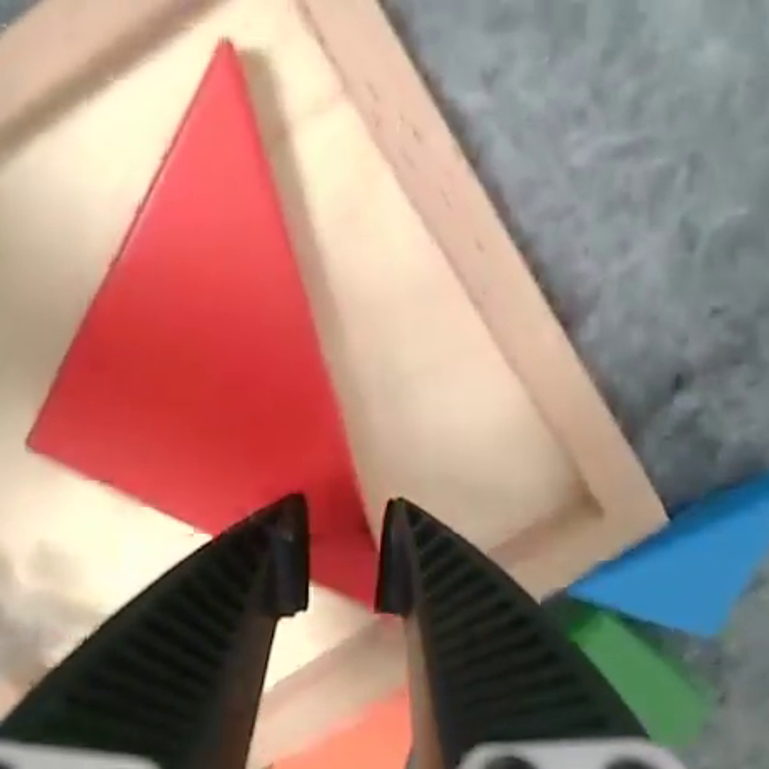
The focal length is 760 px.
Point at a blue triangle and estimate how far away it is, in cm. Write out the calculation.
Pixel: (681, 579)
Endpoints: (670, 521), (730, 607)
Span in pixels = √((730 - 670)² + (607 - 521)²) = 105 px
True span ≈ 1.9 cm
Depth = focal length × true span / span in pixels = 760 × 1.9 / 105 = 13.8 cm
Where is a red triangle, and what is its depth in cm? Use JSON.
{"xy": [192, 399], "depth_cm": 12.3}
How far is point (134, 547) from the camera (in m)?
0.14
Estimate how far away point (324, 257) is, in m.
0.12
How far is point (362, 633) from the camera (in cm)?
14.3
